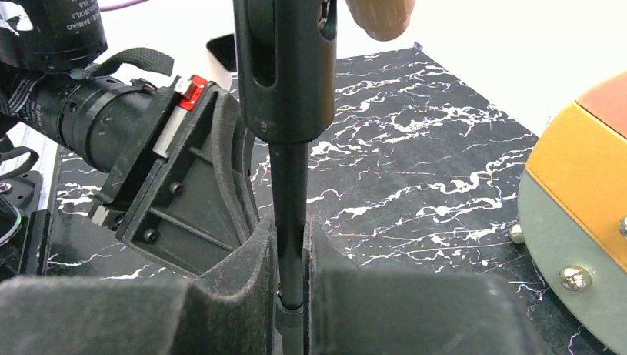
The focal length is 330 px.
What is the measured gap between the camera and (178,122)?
0.18 metres

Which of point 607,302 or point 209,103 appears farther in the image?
point 607,302

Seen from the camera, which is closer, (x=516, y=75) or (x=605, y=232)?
(x=605, y=232)

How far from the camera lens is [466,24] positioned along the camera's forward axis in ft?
2.14

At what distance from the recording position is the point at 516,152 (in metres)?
0.51

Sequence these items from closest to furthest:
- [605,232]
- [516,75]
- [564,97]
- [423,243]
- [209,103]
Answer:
[209,103] → [605,232] → [423,243] → [564,97] → [516,75]

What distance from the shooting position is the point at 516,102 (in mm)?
591

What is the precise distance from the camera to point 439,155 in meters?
0.50

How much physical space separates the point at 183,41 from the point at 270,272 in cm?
58.4

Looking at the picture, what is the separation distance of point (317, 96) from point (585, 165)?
299mm

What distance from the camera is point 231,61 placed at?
207 millimetres

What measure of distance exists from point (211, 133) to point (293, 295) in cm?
10.3

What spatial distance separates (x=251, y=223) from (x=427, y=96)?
520 mm

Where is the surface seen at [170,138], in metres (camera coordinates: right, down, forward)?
(-0.079, -0.021, 0.183)

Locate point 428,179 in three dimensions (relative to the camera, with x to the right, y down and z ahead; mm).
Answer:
(159, 3, 462)

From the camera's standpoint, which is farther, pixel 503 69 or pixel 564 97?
pixel 503 69

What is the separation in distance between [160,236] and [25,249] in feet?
0.92

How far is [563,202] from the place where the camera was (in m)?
0.30

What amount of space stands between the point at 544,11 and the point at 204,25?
0.55 meters

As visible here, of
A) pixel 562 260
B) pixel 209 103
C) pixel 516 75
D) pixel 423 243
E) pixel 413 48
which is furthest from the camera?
pixel 413 48

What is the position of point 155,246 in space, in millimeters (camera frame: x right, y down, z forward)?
(-88, 38, 185)

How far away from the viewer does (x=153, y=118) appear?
0.18m

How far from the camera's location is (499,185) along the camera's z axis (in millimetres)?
462
